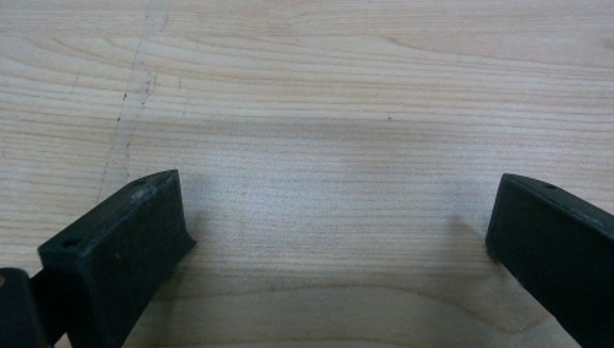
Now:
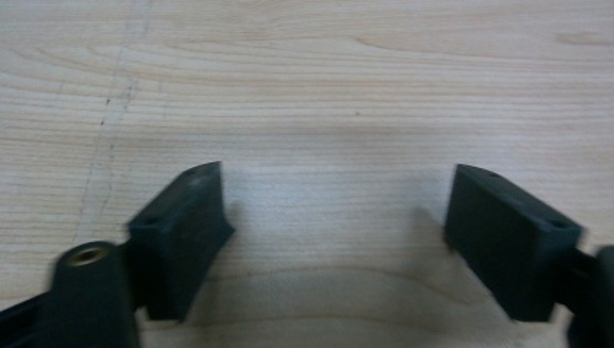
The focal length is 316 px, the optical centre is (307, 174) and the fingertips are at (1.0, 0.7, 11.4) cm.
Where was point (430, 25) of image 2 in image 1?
[468, 26]
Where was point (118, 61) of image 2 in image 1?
[136, 54]
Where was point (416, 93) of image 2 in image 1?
[452, 98]
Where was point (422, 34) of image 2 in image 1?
[458, 35]
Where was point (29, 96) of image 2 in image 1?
[44, 88]
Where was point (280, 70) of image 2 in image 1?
[307, 69]
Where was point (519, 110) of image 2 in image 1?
[565, 121]
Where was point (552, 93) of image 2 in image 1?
[601, 103]
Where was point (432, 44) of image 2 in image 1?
[469, 46]
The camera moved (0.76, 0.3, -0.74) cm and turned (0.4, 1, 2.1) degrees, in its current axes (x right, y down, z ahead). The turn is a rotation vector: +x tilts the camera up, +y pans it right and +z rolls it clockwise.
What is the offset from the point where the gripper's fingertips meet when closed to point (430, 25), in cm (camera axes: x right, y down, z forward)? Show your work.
Same point in image 1: (468, 26)
Lens distortion: small
With the camera's turn undone = (468, 26) rotated by (-0.4, -1, -2.1) degrees = (455, 24)
Parallax in x = 455 - 430 = 25 px
Pixels from centre = 455 - 307 = 148 px
Depth = (focal length * move right - pixels from centre * move ahead) / parallax = (316 * 0.76 - 148 * (-0.74)) / 25 = (240.16 - (-109.52)) / 25 = 349.68 / 25 = 14.0 cm
Right of the camera = (x - centre x) * depth / focal length = (430 - 307) * 14.0 / 316 = 5.4 cm
Down from the camera = (y - centre y) * depth / focal length = (25 - 174) * 14.0 / 316 = -6.6 cm
From the fingertips = (right, down, depth) - fingertips = (5.4, -6.6, 14.0) - (1.0, 0.7, 11.4) = (4.4, -7.3, 2.6) cm
Between the fingers? no
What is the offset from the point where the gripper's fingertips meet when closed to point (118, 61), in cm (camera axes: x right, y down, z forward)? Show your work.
Same point in image 1: (136, 54)
Lens distortion: small
With the camera's turn undone = (136, 54) rotated by (-0.4, -1, -2.1) degrees = (125, 62)
Parallax in x = 125 - 118 = 7 px, too small to triangulate
Depth by eye: about 13.4 cm
Right of the camera = (x - centre x) * depth / focal length = (118 - 307) * 13.4 / 316 = -8.0 cm
Down from the camera = (y - centre y) * depth / focal length = (61 - 174) * 13.4 / 316 = -4.8 cm
From the fingertips = (right, down, depth) - fingertips = (-8.0, -4.8, 13.4) - (1.0, 0.7, 11.4) = (-9.0, -5.5, 2.0) cm
Between the fingers? no
